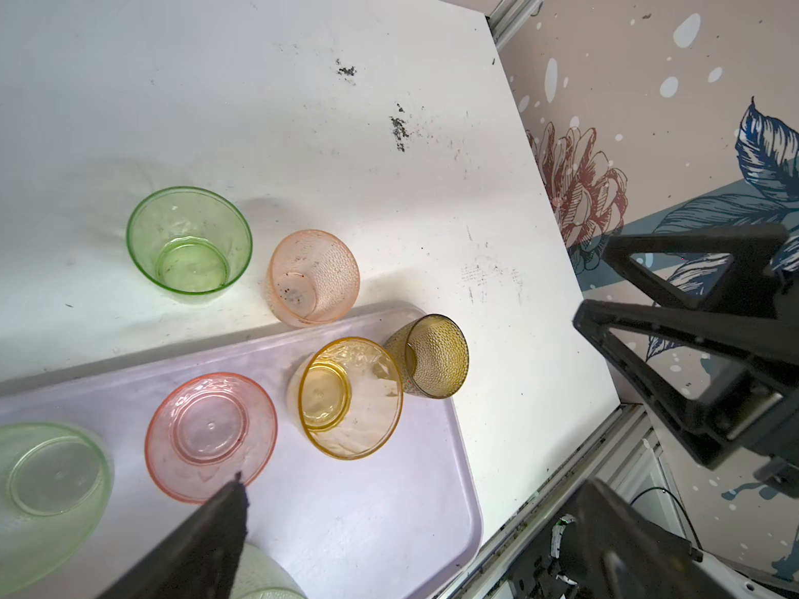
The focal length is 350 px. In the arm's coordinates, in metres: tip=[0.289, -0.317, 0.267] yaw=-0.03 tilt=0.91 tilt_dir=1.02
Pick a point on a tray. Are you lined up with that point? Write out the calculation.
Tray: pixel (371, 527)
Where the gripper would land if it went straight down: (268, 447)
Offset right in the picture ≈ 0.116 m
Offset up in the picture ≈ -0.080 m
Picture right, in the arm's axes = (cos(yaw), sin(yaw)) = (cos(-0.03), sin(-0.03)) = (1.000, -0.030)
Picture up, in the arm's axes = (-sin(yaw), cos(yaw)) = (0.030, 1.000)
Move = offset right · picture right + offset up · picture up = 0.116 · (1.000, -0.030) + (-0.080) · (0.030, 1.000) = (0.114, -0.083) m
Goal = tip + move = (0.289, -0.317) + (0.114, -0.083) = (0.403, -0.400) m
Length of the move = √(0.114² + (-0.083)²) = 0.141 m
Lined up (within 0.02 m)? 0.141 ≥ 0.02, so no
